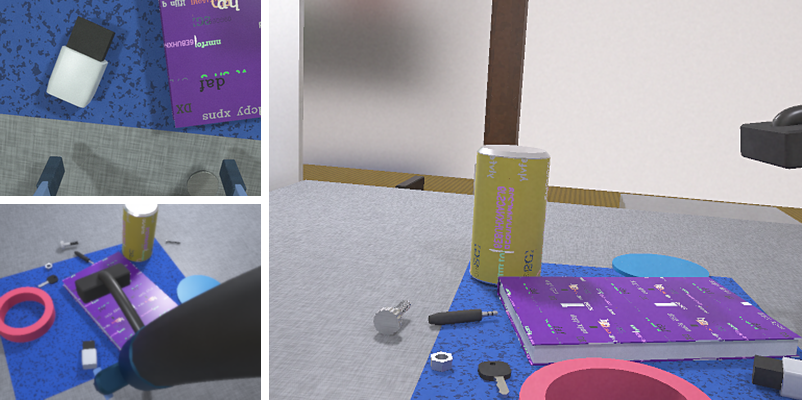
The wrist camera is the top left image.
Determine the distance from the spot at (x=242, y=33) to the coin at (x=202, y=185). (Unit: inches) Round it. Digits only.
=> 4
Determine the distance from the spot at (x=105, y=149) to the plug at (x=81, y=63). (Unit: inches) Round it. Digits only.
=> 2
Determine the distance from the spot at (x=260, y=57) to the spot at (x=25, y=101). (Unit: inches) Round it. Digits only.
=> 5
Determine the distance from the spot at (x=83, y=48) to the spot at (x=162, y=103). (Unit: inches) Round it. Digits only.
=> 2
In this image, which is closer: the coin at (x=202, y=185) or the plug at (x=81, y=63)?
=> plug
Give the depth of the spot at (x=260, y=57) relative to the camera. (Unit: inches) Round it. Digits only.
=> 5
